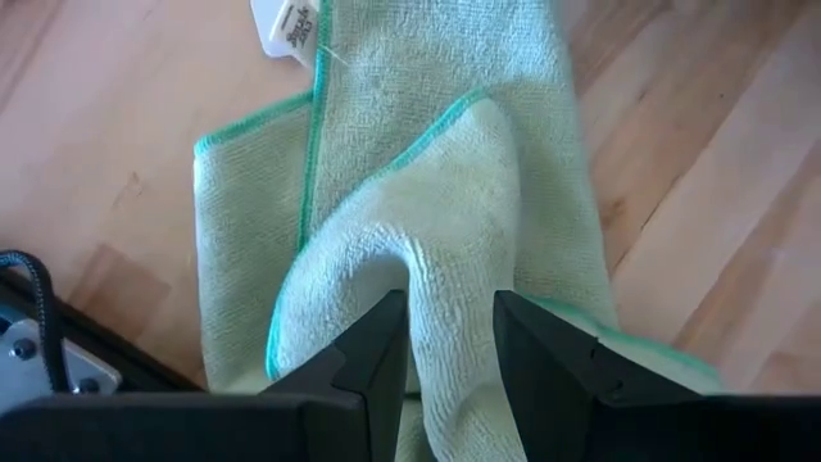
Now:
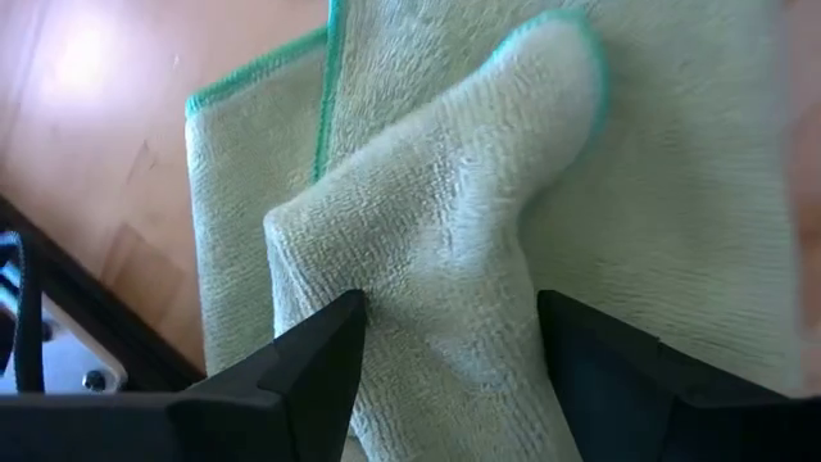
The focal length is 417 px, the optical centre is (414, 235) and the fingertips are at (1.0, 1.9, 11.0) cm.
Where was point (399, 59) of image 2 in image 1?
[367, 116]
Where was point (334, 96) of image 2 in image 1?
[319, 139]
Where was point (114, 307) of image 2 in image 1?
[87, 323]
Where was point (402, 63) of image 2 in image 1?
[369, 119]
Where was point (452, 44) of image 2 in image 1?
[402, 108]
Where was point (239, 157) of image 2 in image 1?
[242, 182]
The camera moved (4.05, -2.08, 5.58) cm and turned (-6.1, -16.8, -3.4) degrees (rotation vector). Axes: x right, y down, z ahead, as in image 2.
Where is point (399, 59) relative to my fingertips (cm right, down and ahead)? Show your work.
Same point in image 1: (367, 116)
Lens distortion: small
With the camera's turn undone = (367, 116) rotated by (6.1, 16.8, 3.4) degrees = (500, 65)
Parallax in x = 500 - 399 = 101 px
Pixels from centre = 500 - 414 = 86 px
Depth = (focal length * move right - pixels from centre * move ahead) / parallax = (417 * 4.05 - 86 * 5.58) / 101 = (1688.85 - 479.88) / 101 = 1208.97 / 101 = 12.0 cm
Right of the camera = (x - centre x) * depth / focal length = (399 - 414) * 12.0 / 417 = -0.4 cm
Down from the camera = (y - centre y) * depth / focal length = (59 - 235) * 12.0 / 417 = -5.1 cm
Offset = (right, down, depth) - fingertips = (-0.4, -5.1, 12.0) - (1.0, 1.9, 11.0) = (-1.4, -7.0, 1.0) cm
Between the fingers? no
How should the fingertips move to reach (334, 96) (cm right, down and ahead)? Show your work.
Same point in image 1: (319, 139)
Lens distortion: small
With the camera's turn undone = (319, 139) rotated by (6.1, 16.8, 3.4) degrees = (449, 91)
Parallax in x = 449 - 334 = 115 px
Pixels from centre = 449 - 414 = 35 px
Depth = (focal length * move right - pixels from centre * move ahead) / parallax = (417 * 4.05 - 35 * 5.58) / 115 = (1688.85 - 195.3) / 115 = 1493.55 / 115 = 13.0 cm
Right of the camera = (x - centre x) * depth / focal length = (334 - 414) * 13.0 / 417 = -2.5 cm
Down from the camera = (y - centre y) * depth / focal length = (96 - 235) * 13.0 / 417 = -4.3 cm
Offset = (right, down, depth) - fingertips = (-2.5, -4.3, 13.0) - (1.0, 1.9, 11.0) = (-3.5, -6.2, 2.0) cm
Between the fingers? no
